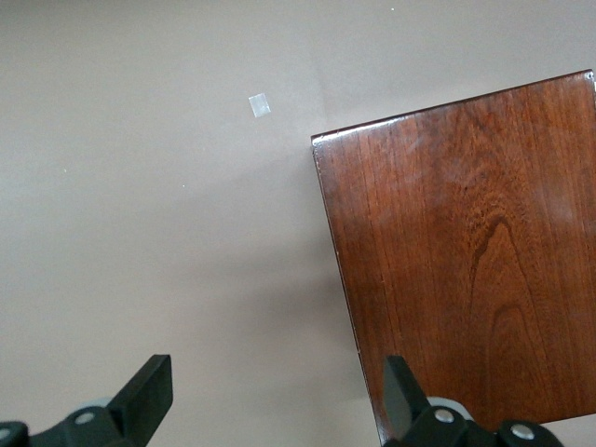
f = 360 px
Tell me whether the point at (324, 62) is closer to the camera than the point at (468, 386).
no
The small pale scrap at (261, 105) from the point at (257, 390), distance in metres? Just the number.
0.458
the depth at the small pale scrap at (261, 105) in metres? Just the number.
0.527
What distance separates the point at (20, 103) from the camera in metres? Just the number.
0.530
Need depth of the point at (45, 172) from the camera. (Unit: metres) Just the number.
0.547
Find the depth of the point at (58, 402). (Unit: metres) Just the number.
0.610
At what distance from the camera does the point at (237, 225) appear in metres? Just the number.
0.557
how far is it the point at (468, 386) to the point at (20, 103)
(Unit: metres) Just the number.
0.701
